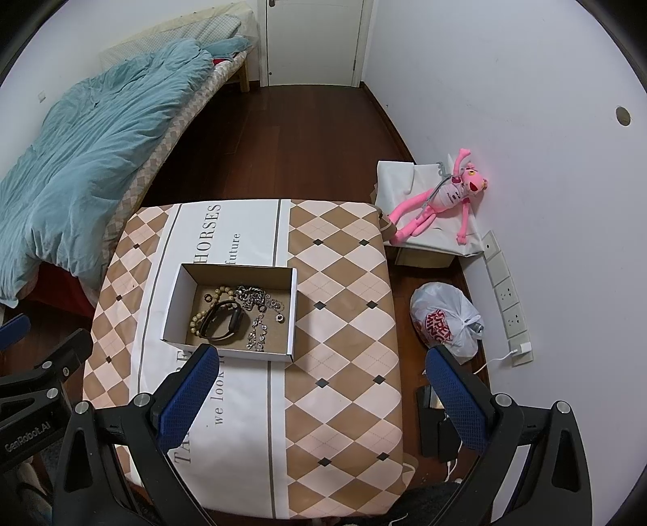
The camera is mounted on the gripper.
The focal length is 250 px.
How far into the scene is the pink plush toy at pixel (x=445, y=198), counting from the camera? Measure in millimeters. About 765 mm.
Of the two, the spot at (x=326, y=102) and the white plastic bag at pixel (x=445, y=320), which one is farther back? the spot at (x=326, y=102)
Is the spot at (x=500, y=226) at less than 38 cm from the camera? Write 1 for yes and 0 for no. 0
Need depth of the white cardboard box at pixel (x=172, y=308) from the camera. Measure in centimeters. The white cardboard box at pixel (x=172, y=308) sits about 30.4 cm away.
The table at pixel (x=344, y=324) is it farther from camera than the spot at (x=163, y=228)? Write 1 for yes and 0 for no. 0
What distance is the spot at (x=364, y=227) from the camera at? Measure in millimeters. Its depth is about 467 mm.
